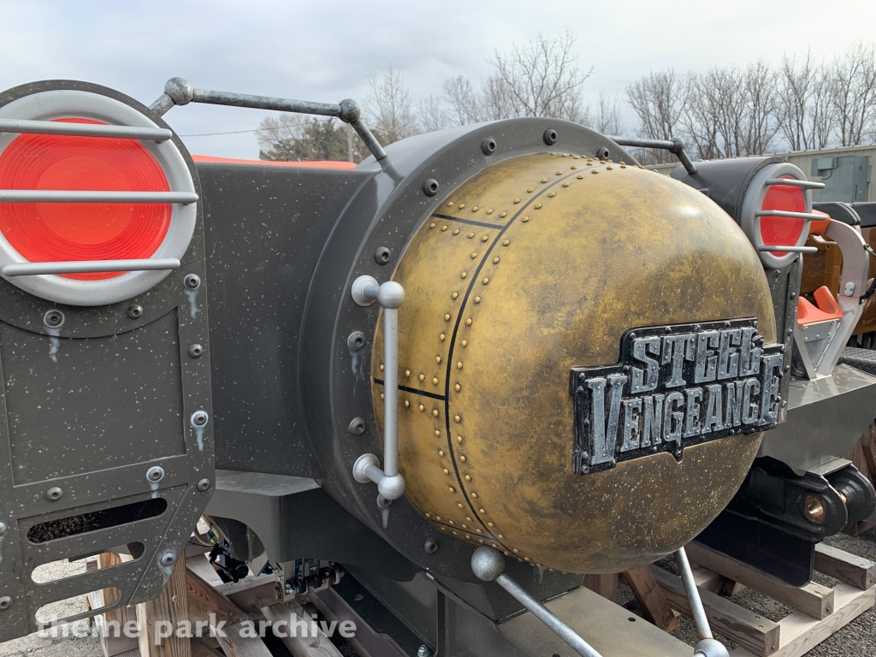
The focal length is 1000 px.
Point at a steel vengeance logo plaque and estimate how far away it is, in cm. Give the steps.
Pixel: (676, 393)
Endpoints: (576, 426), (782, 356)
Span in pixels = √((782 − 576)² + (426 − 356)²) = 218 px
Actual span ≈ 34.0 cm
Distance = focal length × actual span ÷ span in pixels = 1000 × 34.0 ÷ 218 = 156.0 cm
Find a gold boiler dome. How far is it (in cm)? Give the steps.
Pixel: (526, 339)
Endpoints: (526, 559), (589, 160)
Span in pixels = √((589 − 526)² + (559 − 160)²) = 404 px
Actual span ≈ 63.3 cm
Distance = focal length × actual span ÷ span in pixels = 1000 × 63.3 ÷ 404 = 156.7 cm
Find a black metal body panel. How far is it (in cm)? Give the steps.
Pixel: (263, 304)
Endpoints: (256, 470), (275, 168)
Span in pixels = √((275 − 256)² + (470 − 168)²) = 303 px
Actual span ≈ 50.6 cm
Distance = focal length × actual span ÷ span in pixels = 1000 × 50.6 ÷ 303 = 167.0 cm
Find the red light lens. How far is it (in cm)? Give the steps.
Pixel: (782, 223)
Endpoints: (776, 255), (789, 176)
Span in pixels = √((789 − 776)² + (255 − 176)²) = 80 px
Actual span ≈ 16.9 cm
Distance = focal length × actual span ÷ span in pixels = 1000 × 16.9 ÷ 80 = 211.2 cm
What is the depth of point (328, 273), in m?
1.658
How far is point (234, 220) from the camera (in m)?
1.607
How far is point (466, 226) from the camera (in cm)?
161.8
